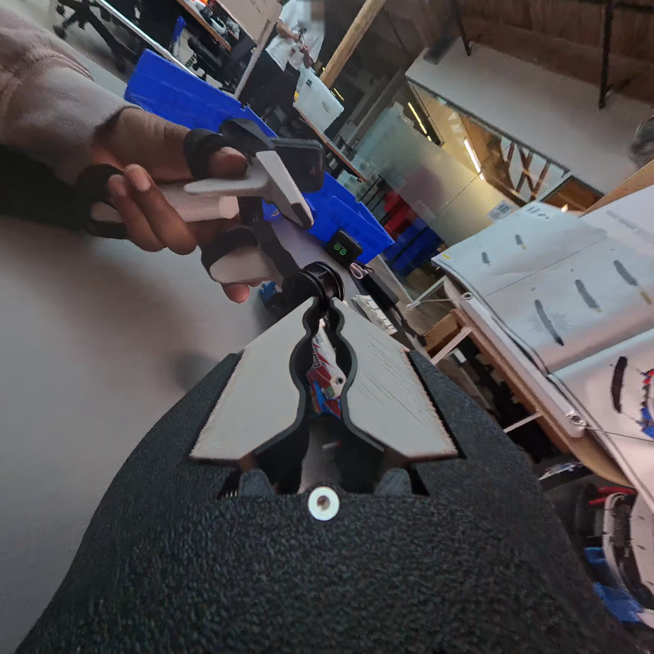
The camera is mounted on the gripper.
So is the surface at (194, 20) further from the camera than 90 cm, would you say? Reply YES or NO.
YES.
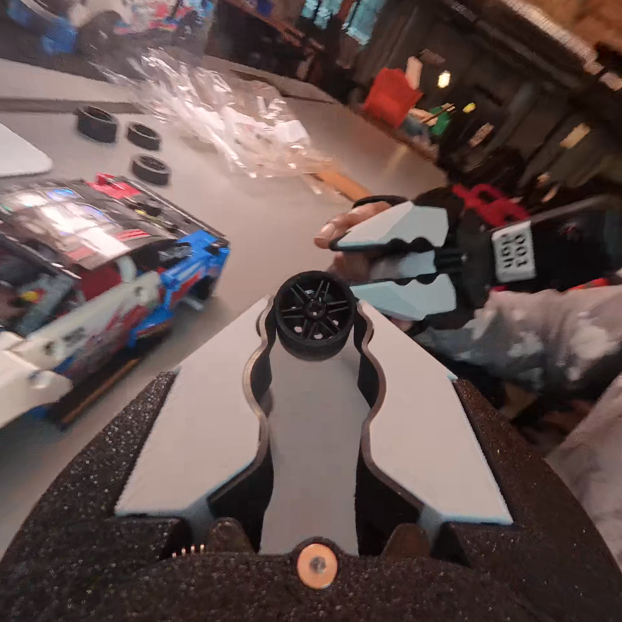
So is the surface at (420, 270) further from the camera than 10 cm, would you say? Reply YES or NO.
YES.
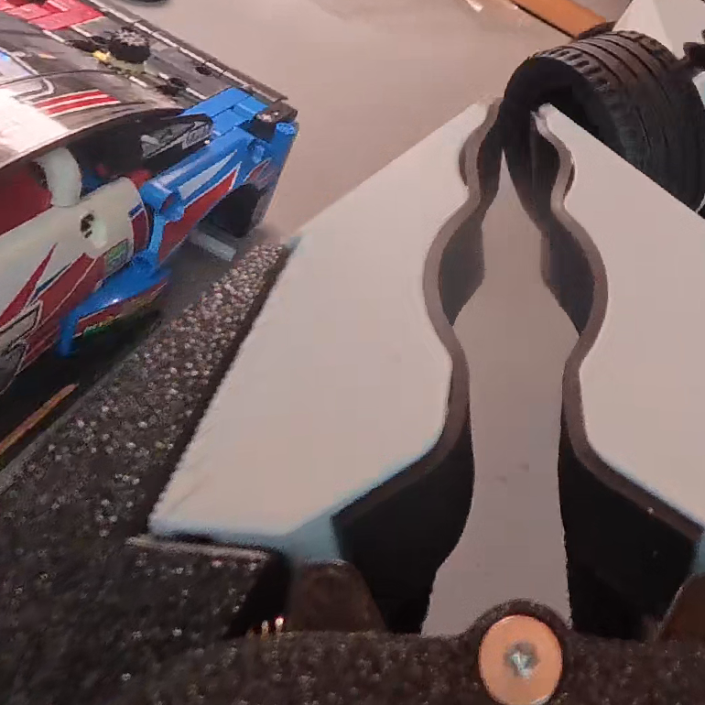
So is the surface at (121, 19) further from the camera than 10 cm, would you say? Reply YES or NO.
YES.
